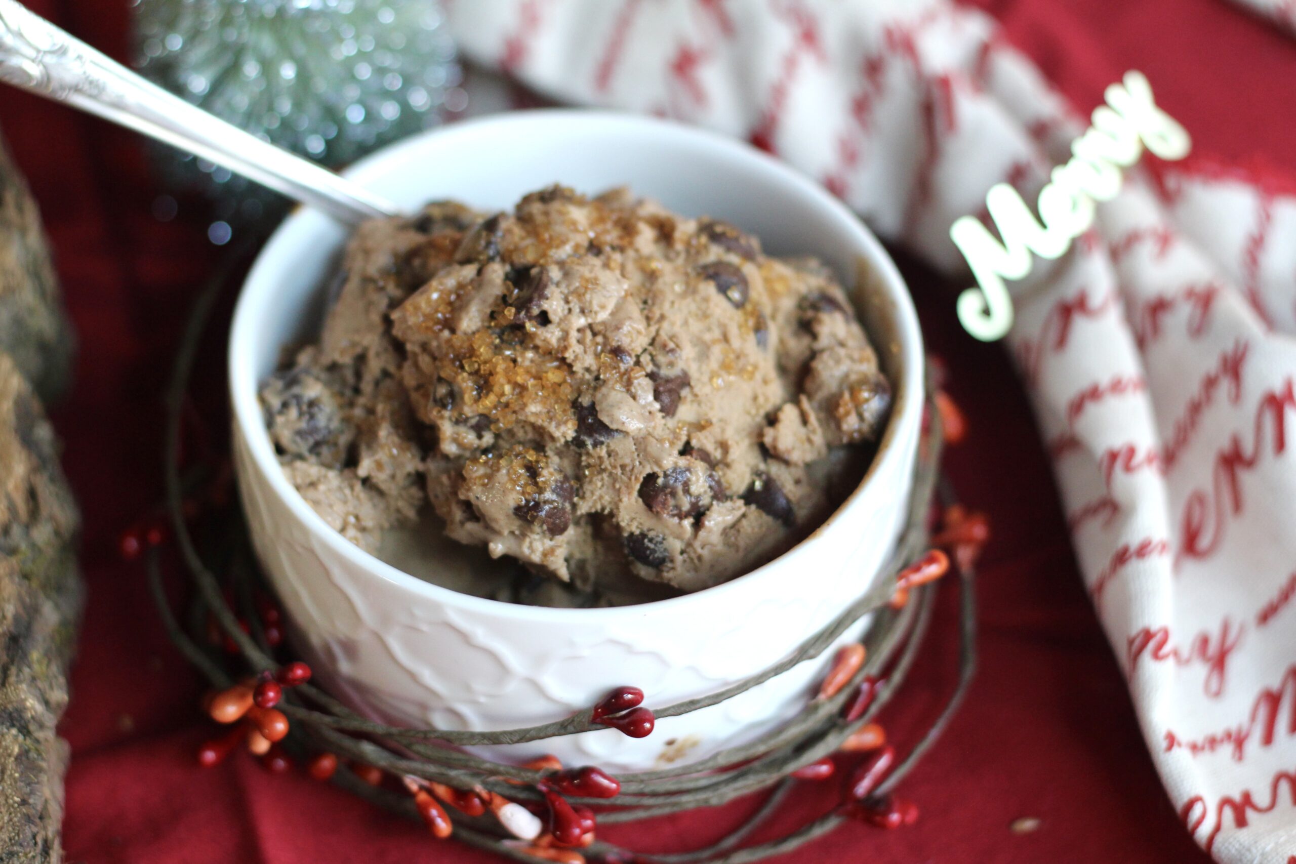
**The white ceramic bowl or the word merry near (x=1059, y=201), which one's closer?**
The white ceramic bowl

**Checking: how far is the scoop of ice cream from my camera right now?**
23.0 cm

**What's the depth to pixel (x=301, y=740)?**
25.6 cm

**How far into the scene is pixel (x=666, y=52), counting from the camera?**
32.9 cm

